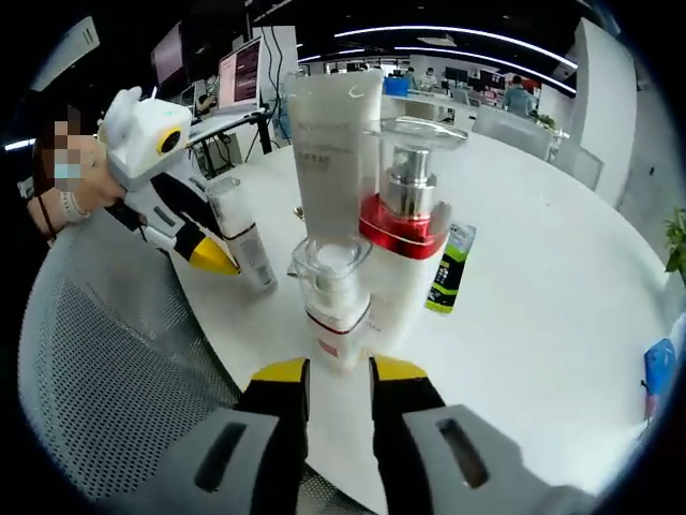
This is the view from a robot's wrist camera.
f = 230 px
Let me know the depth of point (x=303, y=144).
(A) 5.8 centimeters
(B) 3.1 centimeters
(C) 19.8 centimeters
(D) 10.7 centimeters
D

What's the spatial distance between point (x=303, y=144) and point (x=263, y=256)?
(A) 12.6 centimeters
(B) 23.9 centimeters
A

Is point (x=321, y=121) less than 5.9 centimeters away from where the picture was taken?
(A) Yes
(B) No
B

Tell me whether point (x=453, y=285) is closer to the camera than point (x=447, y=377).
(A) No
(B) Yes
A

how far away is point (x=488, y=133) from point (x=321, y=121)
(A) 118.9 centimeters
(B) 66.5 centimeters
A

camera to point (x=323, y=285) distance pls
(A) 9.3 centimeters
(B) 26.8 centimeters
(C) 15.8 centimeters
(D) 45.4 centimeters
A

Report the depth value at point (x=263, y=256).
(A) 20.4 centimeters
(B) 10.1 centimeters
A

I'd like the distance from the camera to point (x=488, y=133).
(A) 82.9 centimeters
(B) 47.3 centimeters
A

